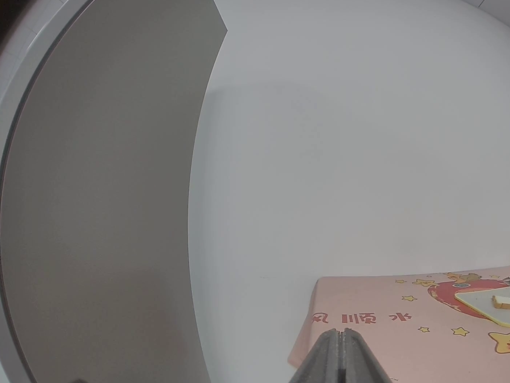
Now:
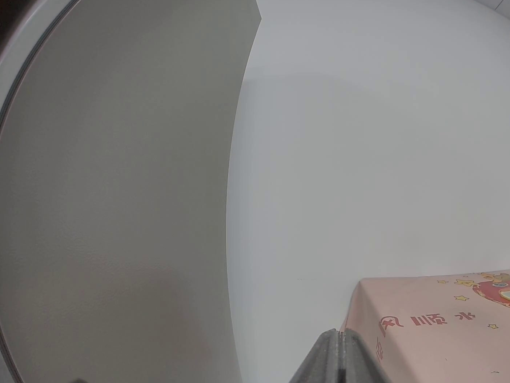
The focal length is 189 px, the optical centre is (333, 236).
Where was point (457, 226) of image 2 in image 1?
[420, 226]
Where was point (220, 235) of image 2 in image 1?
[181, 236]
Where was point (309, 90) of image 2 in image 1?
[273, 97]
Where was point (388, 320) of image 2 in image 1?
[317, 316]
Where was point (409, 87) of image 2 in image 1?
[372, 89]
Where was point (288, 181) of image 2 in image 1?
[250, 185]
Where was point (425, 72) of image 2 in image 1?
[390, 73]
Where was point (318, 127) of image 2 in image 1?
[280, 132]
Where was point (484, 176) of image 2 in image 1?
[451, 174]
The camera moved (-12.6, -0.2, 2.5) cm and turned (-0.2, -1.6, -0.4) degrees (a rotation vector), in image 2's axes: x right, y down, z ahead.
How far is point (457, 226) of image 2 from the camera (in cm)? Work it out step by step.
In image 1: (420, 226)
Lens distortion: too large to triangulate
Depth by eye ≈ 65.1 cm
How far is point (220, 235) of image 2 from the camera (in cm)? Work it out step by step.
In image 1: (181, 236)
Lens distortion: too large to triangulate
Depth by eye ≈ 41.6 cm
